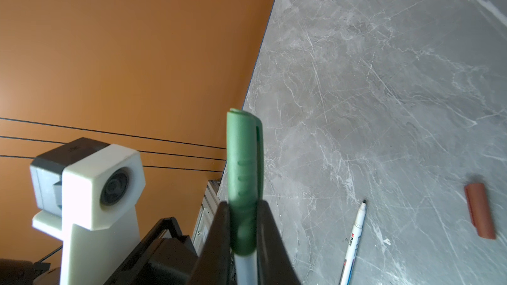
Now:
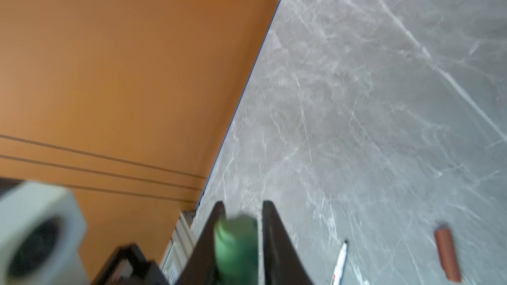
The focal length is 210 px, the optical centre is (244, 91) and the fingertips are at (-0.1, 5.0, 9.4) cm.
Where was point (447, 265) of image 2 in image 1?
[479, 221]
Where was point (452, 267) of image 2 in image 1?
[486, 223]
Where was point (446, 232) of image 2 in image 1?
[480, 186]
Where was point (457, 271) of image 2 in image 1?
[491, 227]
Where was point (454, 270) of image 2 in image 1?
[488, 226]
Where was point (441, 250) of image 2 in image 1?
[472, 205]
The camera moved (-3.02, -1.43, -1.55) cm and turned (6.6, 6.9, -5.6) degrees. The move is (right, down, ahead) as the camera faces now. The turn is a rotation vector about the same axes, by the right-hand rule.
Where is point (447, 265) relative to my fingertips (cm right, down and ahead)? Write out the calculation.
Same point in image 1: (479, 221)
Lens distortion: small
Corrected for the turn = (479, 221) rotated by (-6.6, -6.9, 5.6) degrees = (431, 260)
Parallax in x = 431 - 447 = -16 px
Pixels from centre = 431 - 244 = 187 px
Depth = (focal length · move right - pixels from centre · move ahead) / parallax = (210 · (-3.02) - 187 · (-1.55)) / (-16) = (-634.2 - (-289.85)) / (-16) = -344.35 / (-16) = 21.5 cm
Right of the camera ≈ 20.8 cm
Down from the camera ≈ 16.7 cm
From the fingertips = (right, down, depth) - fingertips = (20.8, 16.7, 21.5) - (-0.1, 5.0, 9.4) = (20.9, 11.7, 12.1) cm
Is that point where the fingertips would close? no
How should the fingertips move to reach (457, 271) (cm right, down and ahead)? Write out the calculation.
Same point in image 1: (491, 227)
Lens distortion: small
Corrected for the turn = (491, 227) rotated by (-6.6, -6.9, 5.6) degrees = (441, 267)
Parallax in x = 441 - 457 = -16 px
Pixels from centre = 441 - 244 = 197 px
Depth = (focal length · move right - pixels from centre · move ahead) / parallax = (210 · (-3.02) - 197 · (-1.55)) / (-16) = (-634.2 - (-305.35)) / (-16) = -328.85 / (-16) = 20.6 cm
Right of the camera ≈ 20.9 cm
Down from the camera ≈ 16.5 cm
From the fingertips = (right, down, depth) - fingertips = (20.9, 16.5, 20.6) - (-0.1, 5.0, 9.4) = (21.0, 11.5, 11.2) cm
Is that point where the fingertips would close? no
